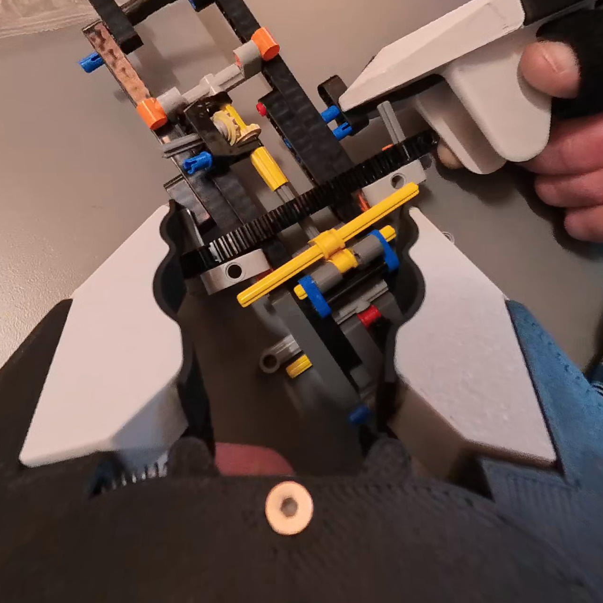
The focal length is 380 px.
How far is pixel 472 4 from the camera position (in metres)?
0.12

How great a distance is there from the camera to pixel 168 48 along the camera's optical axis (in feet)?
0.50

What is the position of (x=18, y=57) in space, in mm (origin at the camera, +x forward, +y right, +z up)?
(136, -114, 99)

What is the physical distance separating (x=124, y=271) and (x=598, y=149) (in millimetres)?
174

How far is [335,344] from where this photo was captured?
132 millimetres

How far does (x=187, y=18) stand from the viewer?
0.515 ft

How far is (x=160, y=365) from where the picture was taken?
0.07 meters

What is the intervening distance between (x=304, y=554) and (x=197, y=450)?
2.1 cm

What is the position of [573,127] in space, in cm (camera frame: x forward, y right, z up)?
(14.4, 10.8, 7.0)

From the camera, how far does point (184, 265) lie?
0.13 m

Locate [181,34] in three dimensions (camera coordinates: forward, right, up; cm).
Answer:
(15.5, -5.5, 12.3)

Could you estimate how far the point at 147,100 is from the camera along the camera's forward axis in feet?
0.40

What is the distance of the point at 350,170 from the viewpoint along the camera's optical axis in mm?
129

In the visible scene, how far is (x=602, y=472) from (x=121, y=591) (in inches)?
2.63

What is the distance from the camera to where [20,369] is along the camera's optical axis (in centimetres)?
7.3

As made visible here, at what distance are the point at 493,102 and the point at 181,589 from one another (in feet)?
0.52

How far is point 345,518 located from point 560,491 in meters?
0.03
